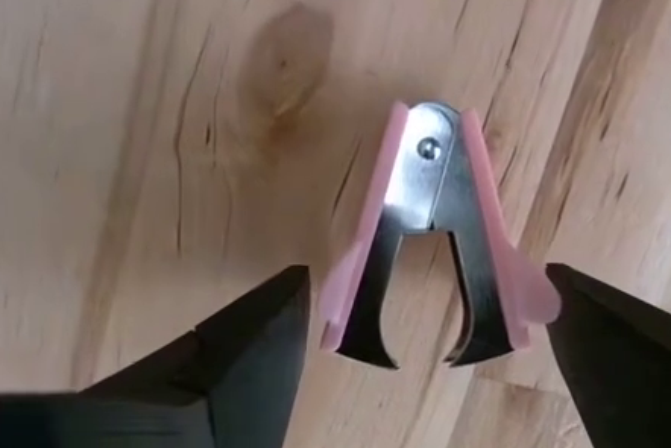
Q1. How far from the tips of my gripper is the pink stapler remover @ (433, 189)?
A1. ~0.022 metres

